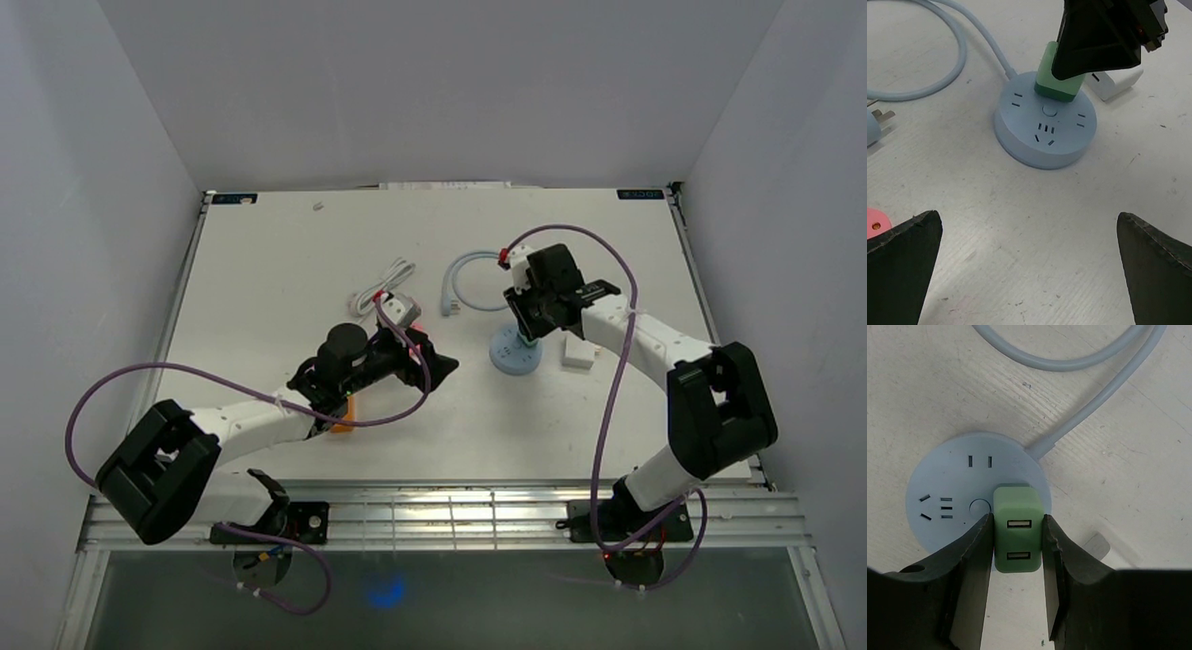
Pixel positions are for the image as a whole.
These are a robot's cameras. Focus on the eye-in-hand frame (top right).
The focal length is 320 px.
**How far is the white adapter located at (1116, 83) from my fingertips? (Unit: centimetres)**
roughly 26.3 cm

